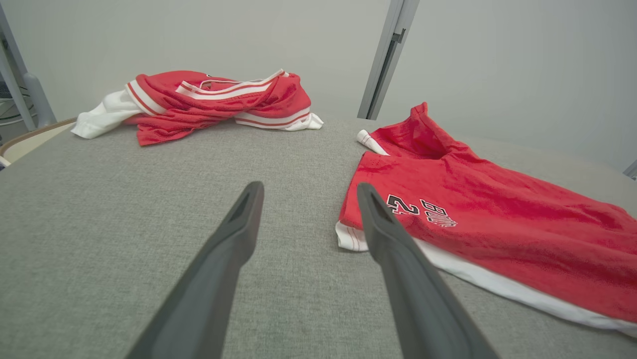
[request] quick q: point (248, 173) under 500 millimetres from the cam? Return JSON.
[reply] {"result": true}
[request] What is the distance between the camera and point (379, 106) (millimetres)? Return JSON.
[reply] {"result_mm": 737}
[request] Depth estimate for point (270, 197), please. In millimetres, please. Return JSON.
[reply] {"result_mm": 233}
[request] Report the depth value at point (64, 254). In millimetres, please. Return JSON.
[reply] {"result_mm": 165}
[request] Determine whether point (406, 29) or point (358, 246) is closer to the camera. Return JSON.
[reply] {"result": "point (358, 246)"}
